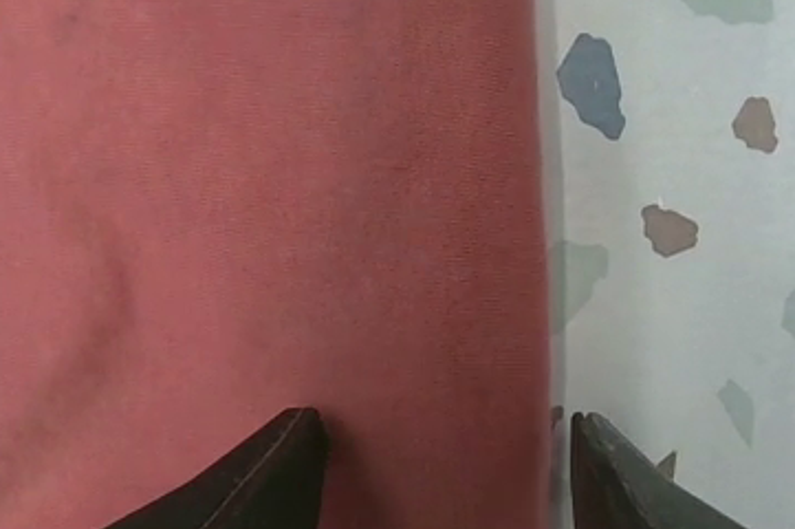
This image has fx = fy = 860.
Question: Give the horizontal offset in the image from the fingertips to the pink cloth at (157, 159).
Options: 53 millimeters to the left | 53 millimeters to the right
Answer: 53 millimeters to the left

Question: How much farther forward along the gripper's pointing direction is the pink cloth at (157, 159) than the fingertips?
Options: 43 millimeters | 29 millimeters
Answer: 43 millimeters

